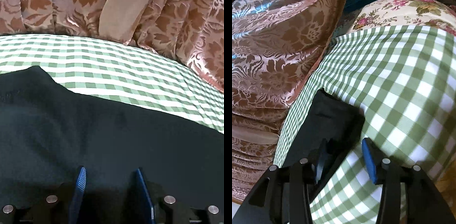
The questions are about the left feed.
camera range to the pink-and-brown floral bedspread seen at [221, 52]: 37.9 cm
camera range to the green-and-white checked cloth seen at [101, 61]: 27.2 cm
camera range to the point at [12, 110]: 11.2 cm
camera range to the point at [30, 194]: 8.4 cm
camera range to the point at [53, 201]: 6.5 cm
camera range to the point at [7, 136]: 10.2 cm
